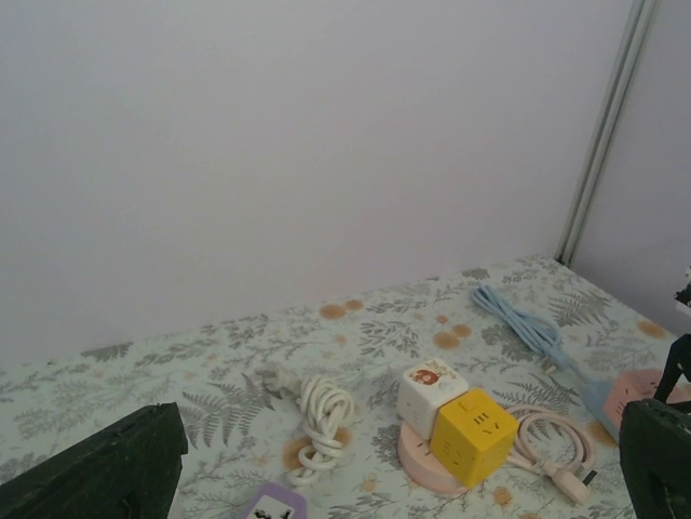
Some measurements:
Point column 379, row 162 has a depth from the camera of 26.6 inches.
From the camera, point column 89, row 187 is more distant than point column 503, row 425 by 3.9 inches.
From the lens, point column 617, row 475 is about 19.4 inches away.
